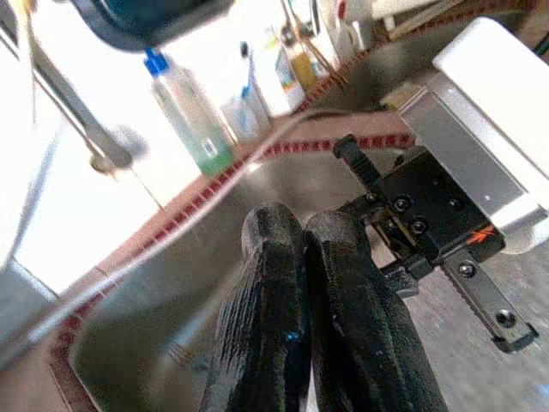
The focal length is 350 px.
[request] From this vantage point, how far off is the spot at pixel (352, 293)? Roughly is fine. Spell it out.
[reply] Seven centimetres.
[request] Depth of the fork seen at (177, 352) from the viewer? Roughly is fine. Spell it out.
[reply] Forty-eight centimetres.
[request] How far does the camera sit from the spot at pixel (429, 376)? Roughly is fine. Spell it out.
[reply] Six centimetres.
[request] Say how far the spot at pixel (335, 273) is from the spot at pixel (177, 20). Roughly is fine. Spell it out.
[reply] Fifty-five centimetres.
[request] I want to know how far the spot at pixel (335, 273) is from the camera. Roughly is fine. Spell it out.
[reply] Seven centimetres.
